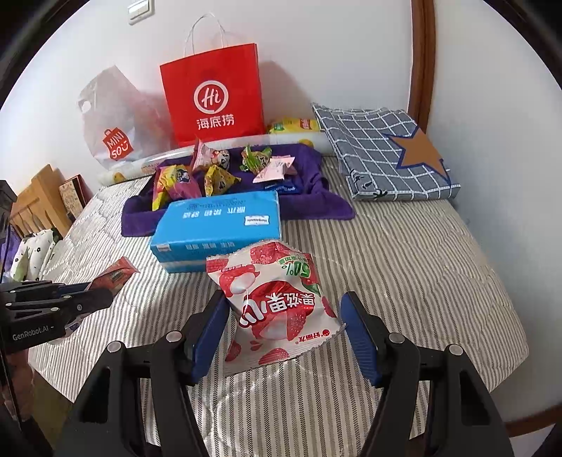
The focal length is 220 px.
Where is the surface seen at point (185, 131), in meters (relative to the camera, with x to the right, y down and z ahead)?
(-0.251, -0.270, 0.454)

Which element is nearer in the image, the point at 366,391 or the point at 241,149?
the point at 366,391

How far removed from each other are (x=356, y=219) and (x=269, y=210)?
0.472 ft

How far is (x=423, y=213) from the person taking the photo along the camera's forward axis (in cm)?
32.5

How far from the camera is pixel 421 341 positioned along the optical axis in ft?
0.59

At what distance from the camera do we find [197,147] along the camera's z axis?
374 millimetres

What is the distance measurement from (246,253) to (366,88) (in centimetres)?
63.0

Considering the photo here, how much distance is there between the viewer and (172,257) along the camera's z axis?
9.12 inches

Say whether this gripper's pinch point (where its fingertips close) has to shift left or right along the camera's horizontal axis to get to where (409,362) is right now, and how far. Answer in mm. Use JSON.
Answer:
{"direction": "right", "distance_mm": 42}

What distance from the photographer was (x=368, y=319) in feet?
0.28

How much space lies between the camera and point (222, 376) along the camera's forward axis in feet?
0.56

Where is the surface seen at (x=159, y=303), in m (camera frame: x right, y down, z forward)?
(-0.154, 0.079, 0.224)

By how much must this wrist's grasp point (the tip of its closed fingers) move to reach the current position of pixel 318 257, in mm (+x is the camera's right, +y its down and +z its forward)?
(41, -13, 139)

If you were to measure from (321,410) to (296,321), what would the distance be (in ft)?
0.41

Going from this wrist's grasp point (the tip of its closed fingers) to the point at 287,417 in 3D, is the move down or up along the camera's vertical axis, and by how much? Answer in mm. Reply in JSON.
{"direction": "down", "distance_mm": 122}

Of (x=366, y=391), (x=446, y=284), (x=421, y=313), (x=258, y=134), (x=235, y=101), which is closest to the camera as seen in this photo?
(x=366, y=391)

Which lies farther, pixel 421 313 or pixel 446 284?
pixel 446 284

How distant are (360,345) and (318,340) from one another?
0.086 feet

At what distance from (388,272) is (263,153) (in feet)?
0.98

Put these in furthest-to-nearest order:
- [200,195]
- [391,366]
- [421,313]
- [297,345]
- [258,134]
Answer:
[258,134], [200,195], [421,313], [297,345], [391,366]

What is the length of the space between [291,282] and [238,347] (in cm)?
4.5

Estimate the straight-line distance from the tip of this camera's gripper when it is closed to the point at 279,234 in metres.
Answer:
0.10

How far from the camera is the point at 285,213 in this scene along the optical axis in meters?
0.31

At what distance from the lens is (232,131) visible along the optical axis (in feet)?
1.52

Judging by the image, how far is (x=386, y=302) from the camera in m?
0.22

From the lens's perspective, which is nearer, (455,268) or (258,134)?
(455,268)

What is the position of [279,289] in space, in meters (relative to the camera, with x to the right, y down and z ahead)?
(-0.003, 0.025, 0.107)
